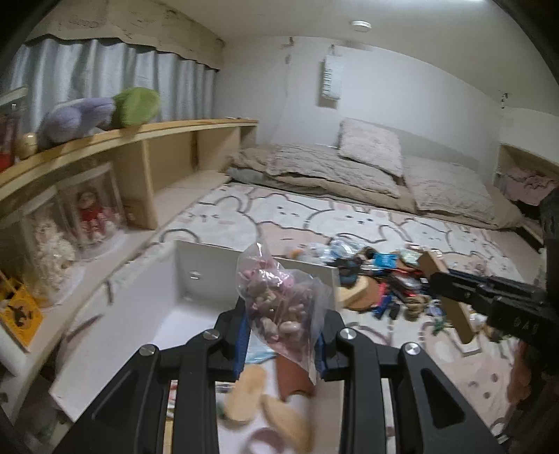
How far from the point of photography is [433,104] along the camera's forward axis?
0.934 meters

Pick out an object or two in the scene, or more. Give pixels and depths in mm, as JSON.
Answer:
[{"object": "white box", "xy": [195, 269], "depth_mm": 347}]

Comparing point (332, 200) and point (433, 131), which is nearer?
point (332, 200)

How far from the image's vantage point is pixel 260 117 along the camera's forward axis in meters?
1.243

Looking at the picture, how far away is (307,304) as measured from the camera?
94 mm

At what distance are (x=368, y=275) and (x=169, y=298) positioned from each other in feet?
1.393

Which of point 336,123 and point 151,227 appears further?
point 336,123

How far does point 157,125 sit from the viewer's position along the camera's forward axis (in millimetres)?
422

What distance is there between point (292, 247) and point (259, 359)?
1.162ft

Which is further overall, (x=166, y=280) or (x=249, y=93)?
(x=249, y=93)

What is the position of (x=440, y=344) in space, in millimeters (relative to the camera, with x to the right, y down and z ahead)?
(332, 212, 301)

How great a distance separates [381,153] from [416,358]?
1.181 m

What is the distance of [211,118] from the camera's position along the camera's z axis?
124.8 centimetres

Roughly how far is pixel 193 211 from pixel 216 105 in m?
1.015

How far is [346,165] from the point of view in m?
0.986

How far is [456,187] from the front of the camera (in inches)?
34.57

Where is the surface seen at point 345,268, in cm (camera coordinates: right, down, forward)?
(14.2, 5.9, 42.6)

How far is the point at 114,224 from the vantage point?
1.453 ft
